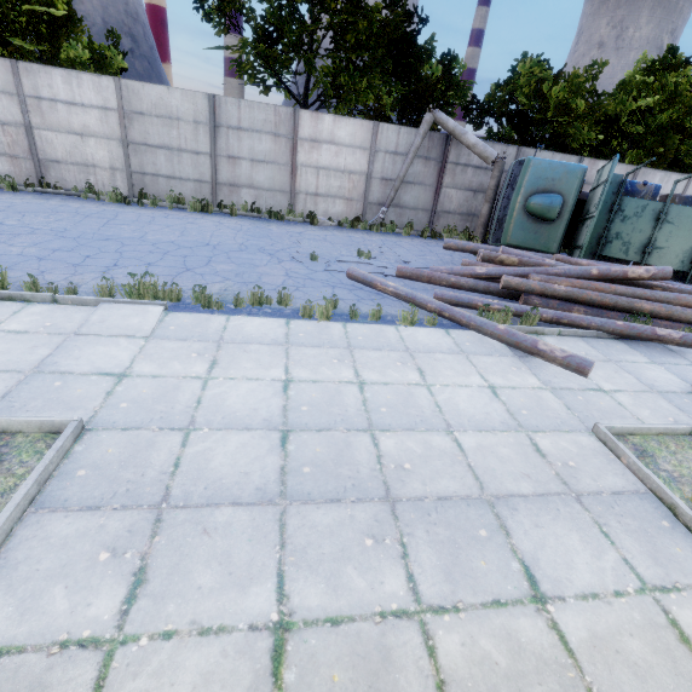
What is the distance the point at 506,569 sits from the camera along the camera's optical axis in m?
3.15

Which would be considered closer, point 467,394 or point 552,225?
point 467,394

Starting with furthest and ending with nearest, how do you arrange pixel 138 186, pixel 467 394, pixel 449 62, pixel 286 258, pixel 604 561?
pixel 449 62 → pixel 138 186 → pixel 286 258 → pixel 467 394 → pixel 604 561

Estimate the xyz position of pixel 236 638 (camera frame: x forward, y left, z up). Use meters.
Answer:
(2.54, 0.71, -1.90)

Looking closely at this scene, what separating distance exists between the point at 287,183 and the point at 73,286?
387 inches

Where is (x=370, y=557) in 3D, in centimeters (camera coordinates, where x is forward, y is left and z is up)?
(312, -21, -171)

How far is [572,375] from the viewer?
636 centimetres

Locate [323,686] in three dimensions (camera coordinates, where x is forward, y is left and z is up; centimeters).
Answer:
(235, 13, -207)

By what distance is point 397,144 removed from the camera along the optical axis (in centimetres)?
1477

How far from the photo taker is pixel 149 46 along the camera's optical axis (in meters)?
77.6

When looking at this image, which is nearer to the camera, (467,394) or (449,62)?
(467,394)

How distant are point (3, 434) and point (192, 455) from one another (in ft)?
5.90

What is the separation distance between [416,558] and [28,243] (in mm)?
10252

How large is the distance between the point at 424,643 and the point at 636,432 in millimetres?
4215

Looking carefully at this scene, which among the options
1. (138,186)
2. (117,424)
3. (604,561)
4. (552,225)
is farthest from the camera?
(138,186)

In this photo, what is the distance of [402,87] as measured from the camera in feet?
53.7

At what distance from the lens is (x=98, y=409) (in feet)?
14.2

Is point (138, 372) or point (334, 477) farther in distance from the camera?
point (138, 372)

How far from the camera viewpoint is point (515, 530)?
3.50 meters

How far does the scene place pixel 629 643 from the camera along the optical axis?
2.73 metres

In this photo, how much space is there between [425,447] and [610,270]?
7.61 meters

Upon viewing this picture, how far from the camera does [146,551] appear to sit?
9.81 feet

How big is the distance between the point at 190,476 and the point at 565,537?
3517 mm
